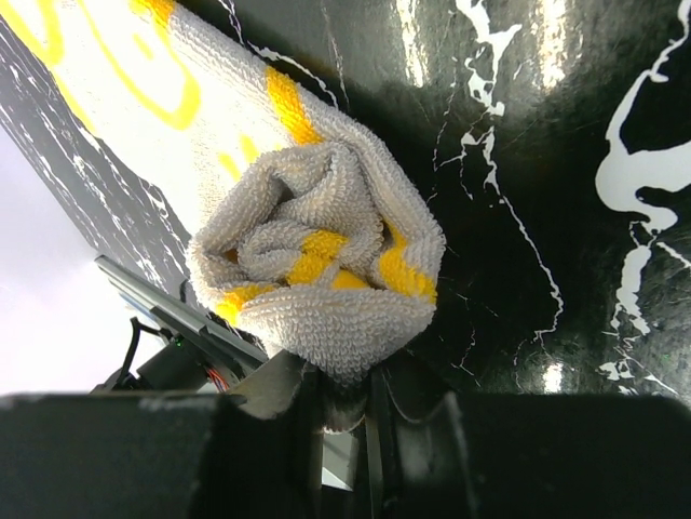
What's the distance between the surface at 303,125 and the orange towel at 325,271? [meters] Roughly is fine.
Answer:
Straight line: 0.04m.
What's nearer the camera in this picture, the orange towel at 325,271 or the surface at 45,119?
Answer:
The orange towel at 325,271 is nearer the lens.
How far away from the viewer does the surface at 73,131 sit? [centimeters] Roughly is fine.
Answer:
Depth: 32cm.
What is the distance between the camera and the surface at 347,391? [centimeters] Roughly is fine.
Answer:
Depth: 10cm.
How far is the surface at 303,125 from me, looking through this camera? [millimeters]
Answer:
Around 121mm.
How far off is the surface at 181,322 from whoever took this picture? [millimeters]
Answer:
About 465mm from the camera.
